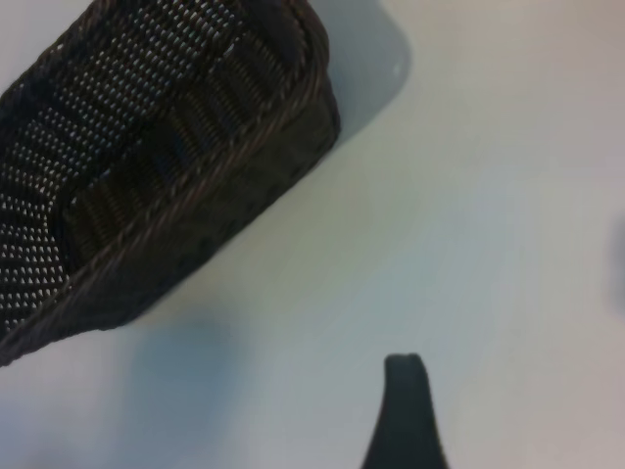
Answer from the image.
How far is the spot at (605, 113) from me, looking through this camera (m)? 0.313
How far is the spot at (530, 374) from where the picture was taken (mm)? 277
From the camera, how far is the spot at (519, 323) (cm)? 29.0
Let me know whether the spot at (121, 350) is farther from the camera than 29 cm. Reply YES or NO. YES
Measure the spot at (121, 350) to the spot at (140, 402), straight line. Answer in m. 0.051
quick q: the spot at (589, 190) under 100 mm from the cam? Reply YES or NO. NO
